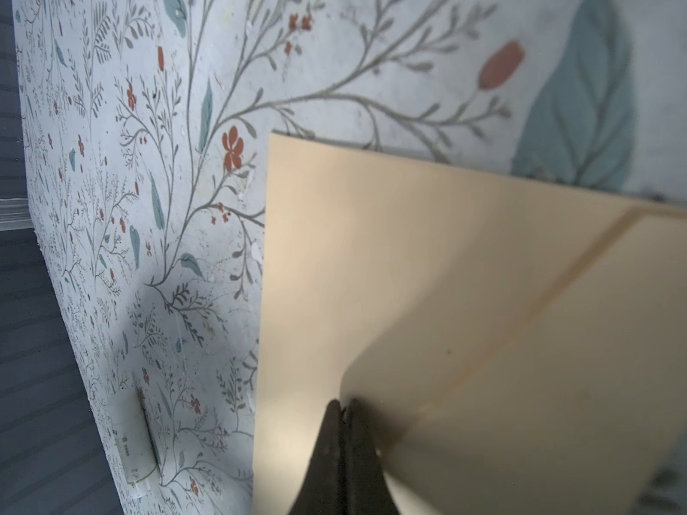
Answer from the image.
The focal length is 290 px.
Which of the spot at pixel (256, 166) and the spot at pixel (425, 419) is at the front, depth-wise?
the spot at pixel (425, 419)
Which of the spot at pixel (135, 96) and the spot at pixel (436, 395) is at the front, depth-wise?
the spot at pixel (436, 395)
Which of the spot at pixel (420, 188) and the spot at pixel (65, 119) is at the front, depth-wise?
the spot at pixel (420, 188)
